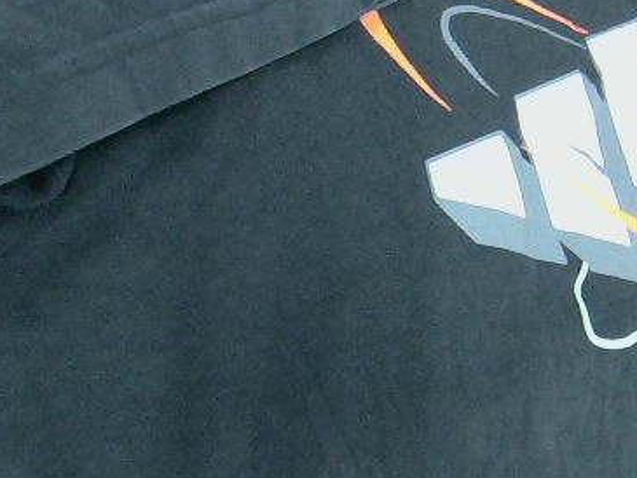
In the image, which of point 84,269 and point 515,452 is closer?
point 84,269

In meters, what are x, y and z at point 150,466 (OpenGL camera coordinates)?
(-0.062, -0.084, -0.293)

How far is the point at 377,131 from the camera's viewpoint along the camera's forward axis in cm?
38.6

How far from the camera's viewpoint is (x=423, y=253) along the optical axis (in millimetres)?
380

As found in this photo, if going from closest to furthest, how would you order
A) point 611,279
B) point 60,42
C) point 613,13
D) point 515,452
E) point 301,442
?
1. point 60,42
2. point 301,442
3. point 515,452
4. point 611,279
5. point 613,13

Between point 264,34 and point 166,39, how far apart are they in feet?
0.166

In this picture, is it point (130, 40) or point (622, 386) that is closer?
point (130, 40)

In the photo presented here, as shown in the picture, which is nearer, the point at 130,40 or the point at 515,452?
the point at 130,40

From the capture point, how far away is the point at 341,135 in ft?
1.230

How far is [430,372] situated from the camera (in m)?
0.364

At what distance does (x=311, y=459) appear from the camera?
0.325 metres

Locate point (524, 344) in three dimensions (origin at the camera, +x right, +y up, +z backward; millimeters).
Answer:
(99, -51, -395)

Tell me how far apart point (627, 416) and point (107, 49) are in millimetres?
306

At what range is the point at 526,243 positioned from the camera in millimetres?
413

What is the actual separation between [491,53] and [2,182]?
26.6cm

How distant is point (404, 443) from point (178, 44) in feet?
0.625

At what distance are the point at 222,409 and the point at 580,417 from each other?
18.9 centimetres

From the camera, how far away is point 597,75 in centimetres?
47.2

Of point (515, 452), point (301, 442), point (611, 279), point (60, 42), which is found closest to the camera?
point (60, 42)

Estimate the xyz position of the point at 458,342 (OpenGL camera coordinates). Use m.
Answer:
(0.064, -0.048, -0.375)

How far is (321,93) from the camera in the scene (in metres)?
0.375

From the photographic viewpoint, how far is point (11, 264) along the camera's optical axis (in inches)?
11.39

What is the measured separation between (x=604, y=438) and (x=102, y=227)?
0.265 m
